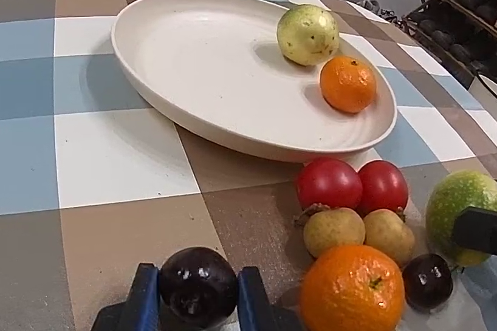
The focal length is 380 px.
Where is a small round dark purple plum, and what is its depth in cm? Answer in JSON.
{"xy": [197, 291], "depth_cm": 12.2}
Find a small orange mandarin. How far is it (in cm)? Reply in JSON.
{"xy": [348, 84], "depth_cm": 27.1}
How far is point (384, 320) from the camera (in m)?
0.135
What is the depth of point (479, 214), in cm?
14.8
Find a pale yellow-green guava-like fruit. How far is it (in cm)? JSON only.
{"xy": [307, 35], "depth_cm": 29.6}
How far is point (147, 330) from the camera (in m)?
0.095
